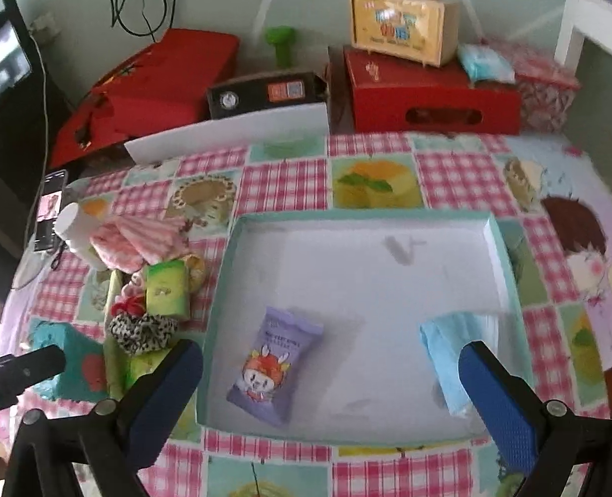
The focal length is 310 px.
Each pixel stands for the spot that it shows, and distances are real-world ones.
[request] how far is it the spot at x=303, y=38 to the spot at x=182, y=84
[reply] The distance is about 32.6 centimetres.
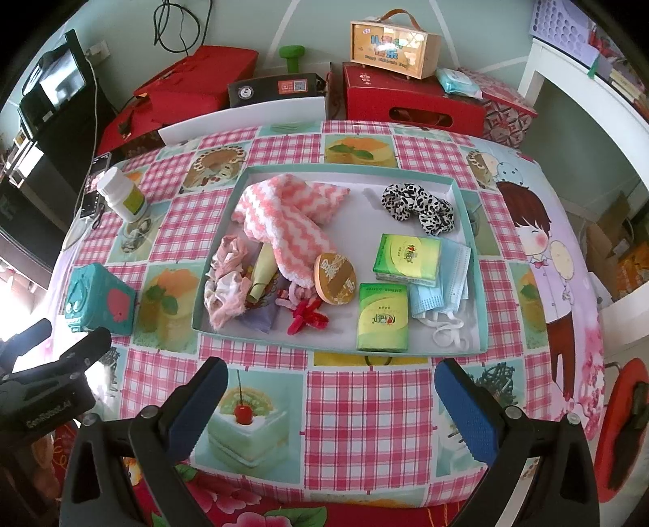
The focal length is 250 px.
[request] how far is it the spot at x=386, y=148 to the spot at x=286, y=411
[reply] The distance is about 39.1 centimetres.
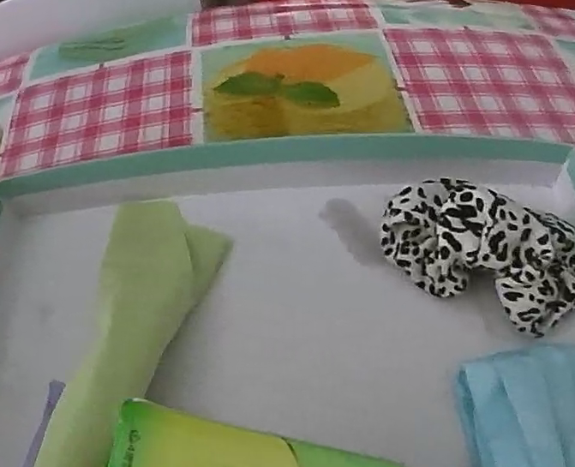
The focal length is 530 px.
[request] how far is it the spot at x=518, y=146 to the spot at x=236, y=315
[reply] The distance is about 15.5 centimetres.
